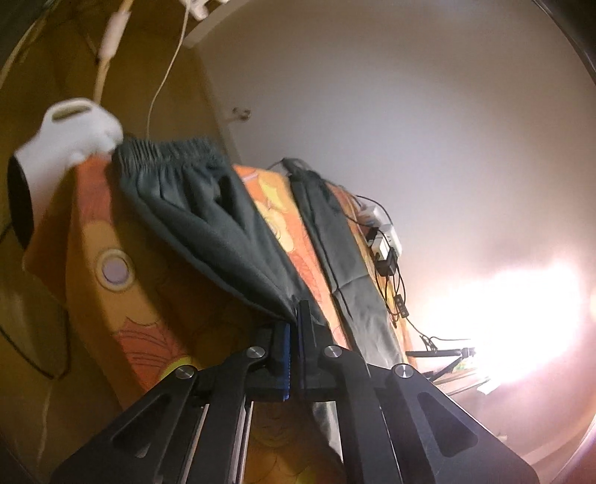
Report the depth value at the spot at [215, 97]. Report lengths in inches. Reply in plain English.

Seen from the camera, the spot at [215, 97] lies at a depth of 31.3 in.

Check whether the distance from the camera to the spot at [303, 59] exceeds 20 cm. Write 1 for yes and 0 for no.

1

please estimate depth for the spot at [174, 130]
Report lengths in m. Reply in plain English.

In camera coordinates, the spot at [174, 130] has a depth of 0.619 m.

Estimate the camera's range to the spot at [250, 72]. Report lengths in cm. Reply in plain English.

Measured from the camera, the spot at [250, 72] is 70.4 cm away.

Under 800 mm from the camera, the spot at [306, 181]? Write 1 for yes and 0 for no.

1

